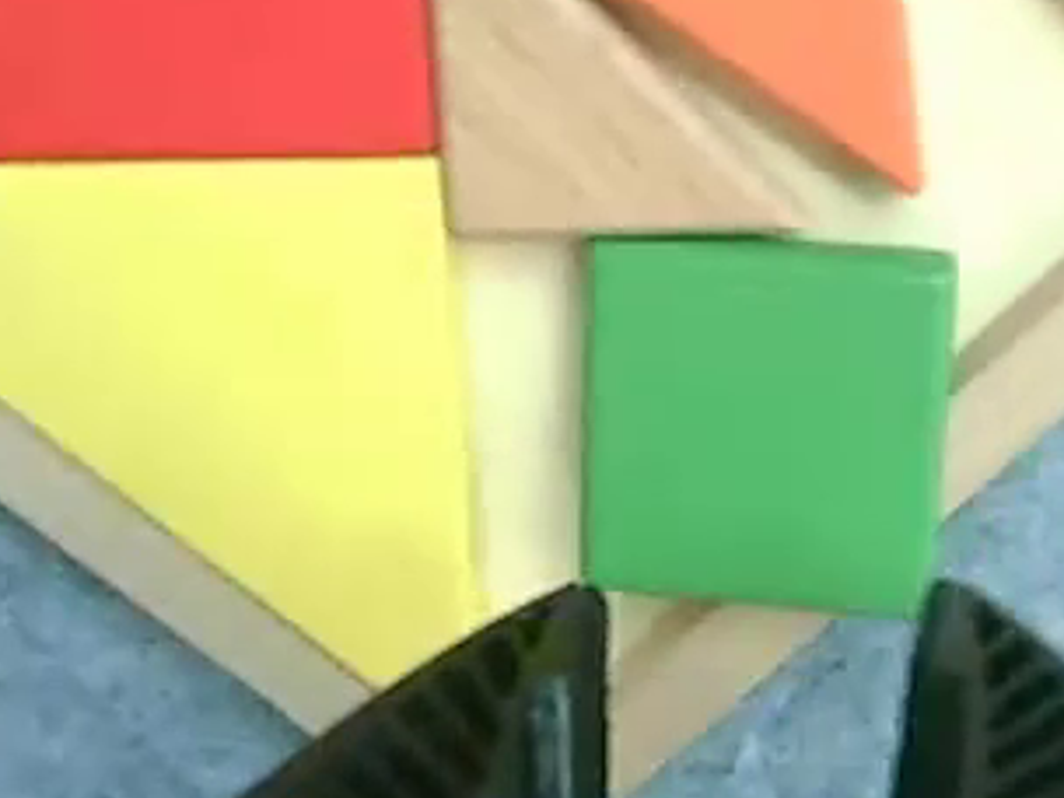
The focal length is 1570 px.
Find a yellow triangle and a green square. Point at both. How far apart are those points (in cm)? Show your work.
Yellow triangle: pixel (232, 330), depth ≈ 15.4 cm
Green square: pixel (768, 376), depth ≈ 15.1 cm
Gap across the image ≈ 5.2 cm
Depth gap = 15.4 - 15.1 = 0.3 cm
Straight-line distance = √(gap across the image² + depth gap²) = √(5.2² + 0.3²) = 5.2 cm
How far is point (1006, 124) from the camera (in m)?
0.152
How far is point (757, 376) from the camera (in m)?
0.151
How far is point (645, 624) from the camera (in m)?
0.174
